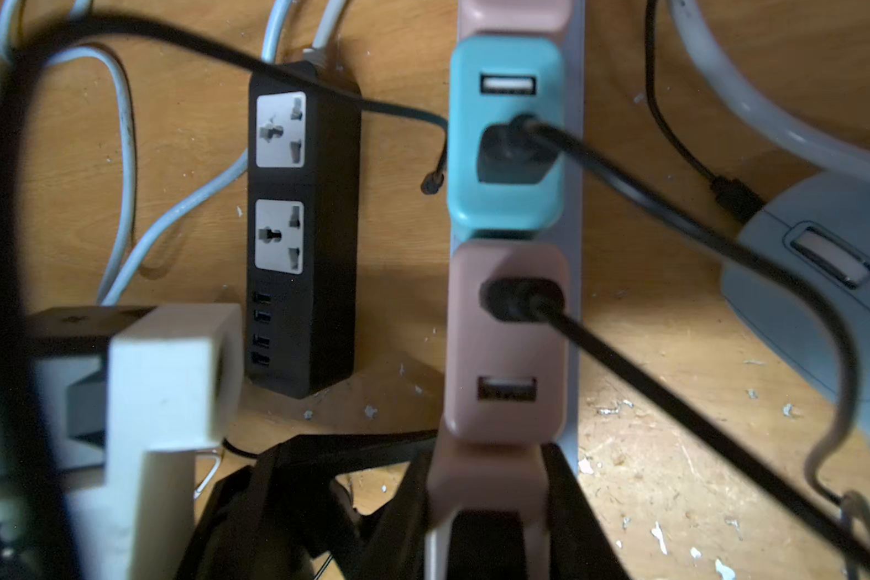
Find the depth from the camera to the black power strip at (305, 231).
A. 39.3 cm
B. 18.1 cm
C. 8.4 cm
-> B.
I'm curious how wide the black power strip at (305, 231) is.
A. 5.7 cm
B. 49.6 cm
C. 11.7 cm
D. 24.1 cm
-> A.
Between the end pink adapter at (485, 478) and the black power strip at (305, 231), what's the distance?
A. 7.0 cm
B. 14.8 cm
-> B.
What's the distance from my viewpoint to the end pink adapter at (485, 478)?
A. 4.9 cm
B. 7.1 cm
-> B.
